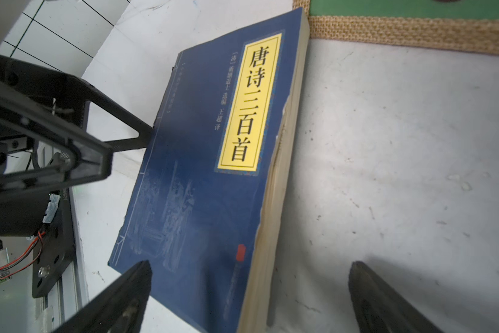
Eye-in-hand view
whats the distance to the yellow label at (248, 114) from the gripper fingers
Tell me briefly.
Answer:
Measured at the fingertips, my distance to the yellow label at (248, 114) is 8 centimeters.
